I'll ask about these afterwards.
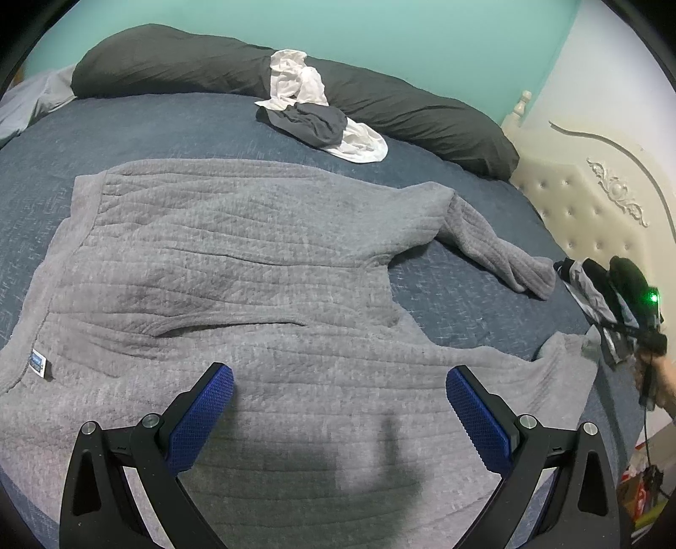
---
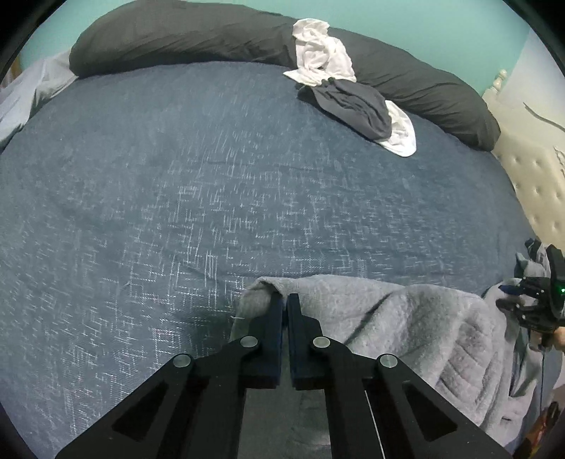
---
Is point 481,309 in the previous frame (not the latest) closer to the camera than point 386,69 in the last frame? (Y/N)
Y
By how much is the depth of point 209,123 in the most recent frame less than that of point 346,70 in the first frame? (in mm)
393 mm
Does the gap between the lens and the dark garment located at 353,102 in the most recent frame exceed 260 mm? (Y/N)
Y
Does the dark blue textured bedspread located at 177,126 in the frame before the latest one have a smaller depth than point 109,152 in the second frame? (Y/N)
N
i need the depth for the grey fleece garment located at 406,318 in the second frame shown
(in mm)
~127 mm
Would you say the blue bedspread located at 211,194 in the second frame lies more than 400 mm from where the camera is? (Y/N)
N
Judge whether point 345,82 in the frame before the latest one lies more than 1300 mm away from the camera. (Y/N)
N
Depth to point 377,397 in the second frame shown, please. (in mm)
~53 mm
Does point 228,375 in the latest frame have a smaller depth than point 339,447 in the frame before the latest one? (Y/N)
Y
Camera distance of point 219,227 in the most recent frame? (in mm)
~193 mm
